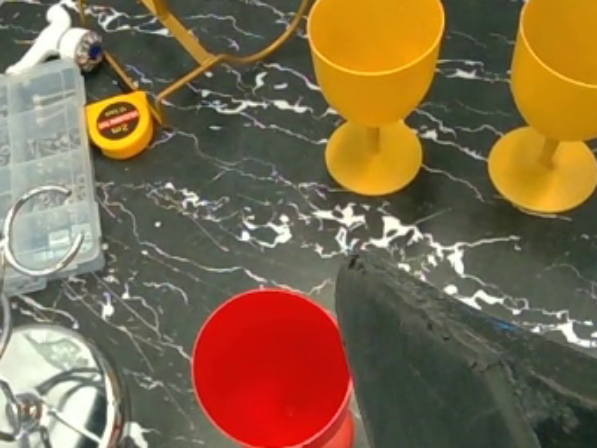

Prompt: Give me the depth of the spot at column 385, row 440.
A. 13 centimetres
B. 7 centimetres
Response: A.

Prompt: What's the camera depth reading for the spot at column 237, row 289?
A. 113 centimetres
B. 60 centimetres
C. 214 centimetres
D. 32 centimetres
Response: B.

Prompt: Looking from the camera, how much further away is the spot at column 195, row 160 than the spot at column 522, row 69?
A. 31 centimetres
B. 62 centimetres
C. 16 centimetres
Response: C.

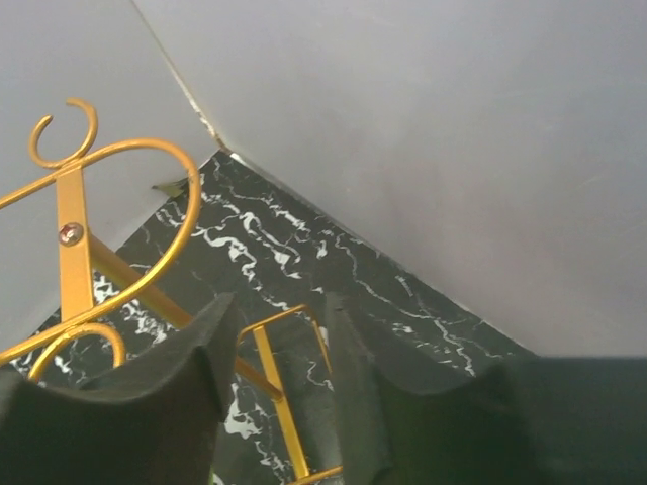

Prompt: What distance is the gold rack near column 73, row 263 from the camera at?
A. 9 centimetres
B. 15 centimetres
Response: B.

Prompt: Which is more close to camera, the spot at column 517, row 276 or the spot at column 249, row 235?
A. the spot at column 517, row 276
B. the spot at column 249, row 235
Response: A.

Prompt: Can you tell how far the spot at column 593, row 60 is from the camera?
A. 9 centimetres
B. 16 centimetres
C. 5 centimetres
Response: B.

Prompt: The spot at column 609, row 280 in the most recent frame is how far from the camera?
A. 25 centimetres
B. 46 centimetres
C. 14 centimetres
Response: A.

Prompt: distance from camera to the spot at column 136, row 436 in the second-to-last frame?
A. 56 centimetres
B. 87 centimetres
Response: A.

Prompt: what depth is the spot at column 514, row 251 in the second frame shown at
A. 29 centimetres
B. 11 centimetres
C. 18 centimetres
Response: A.

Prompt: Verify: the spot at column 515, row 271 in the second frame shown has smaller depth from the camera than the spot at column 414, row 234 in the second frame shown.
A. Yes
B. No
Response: A.

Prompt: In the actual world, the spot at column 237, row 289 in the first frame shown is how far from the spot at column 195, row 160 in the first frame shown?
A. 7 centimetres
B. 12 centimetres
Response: B.

